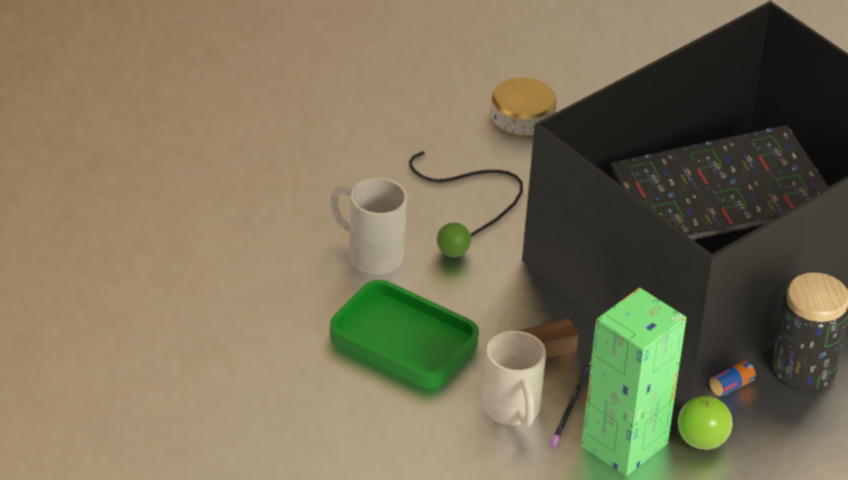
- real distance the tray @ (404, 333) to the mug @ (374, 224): 0.5 feet
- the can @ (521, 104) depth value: 12.7 feet
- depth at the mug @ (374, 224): 11.9 feet
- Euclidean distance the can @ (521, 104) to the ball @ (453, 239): 0.9 feet
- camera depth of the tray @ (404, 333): 11.8 feet
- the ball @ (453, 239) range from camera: 12.0 feet
